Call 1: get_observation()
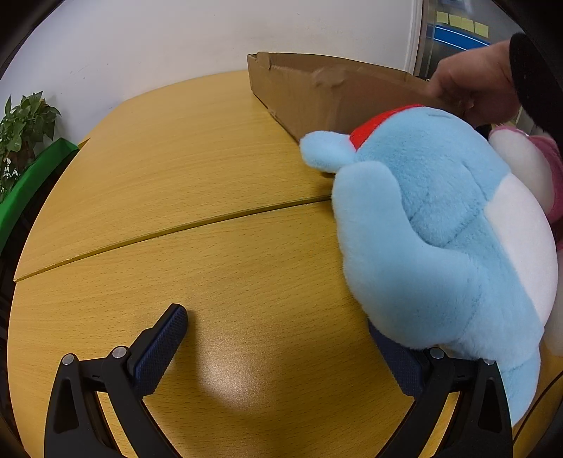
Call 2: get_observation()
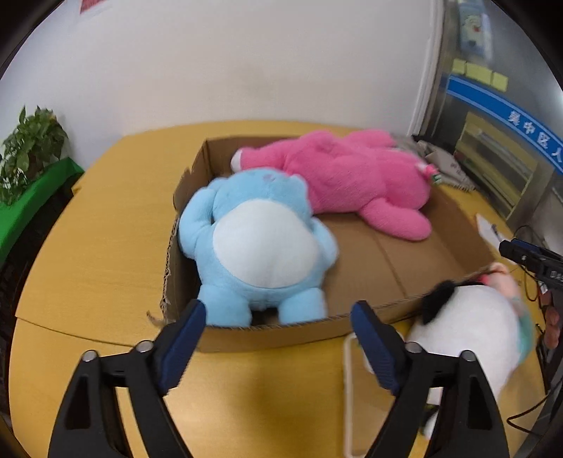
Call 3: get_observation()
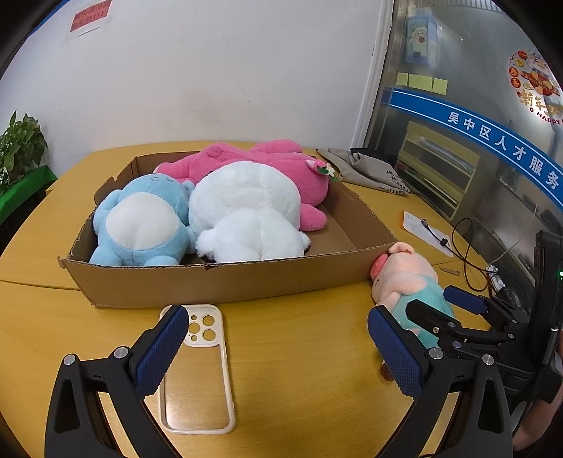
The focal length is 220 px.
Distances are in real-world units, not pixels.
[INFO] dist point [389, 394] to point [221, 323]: 21.1 cm.
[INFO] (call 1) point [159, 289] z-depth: 11.7 cm.
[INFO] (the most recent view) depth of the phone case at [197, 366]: 18.1 cm.
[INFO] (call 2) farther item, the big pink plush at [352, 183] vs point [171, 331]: The big pink plush at [352, 183].
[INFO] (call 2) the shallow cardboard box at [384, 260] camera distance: 28.7 cm.
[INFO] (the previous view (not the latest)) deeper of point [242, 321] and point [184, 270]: Point [184, 270].
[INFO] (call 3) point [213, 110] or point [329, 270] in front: Point [329, 270].
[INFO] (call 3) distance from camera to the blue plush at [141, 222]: 20.3 cm.
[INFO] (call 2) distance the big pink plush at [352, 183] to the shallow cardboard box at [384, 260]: 12.4 cm.
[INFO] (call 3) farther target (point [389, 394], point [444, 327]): Point [389, 394].
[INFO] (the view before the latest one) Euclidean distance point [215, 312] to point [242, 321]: 2.4 cm.
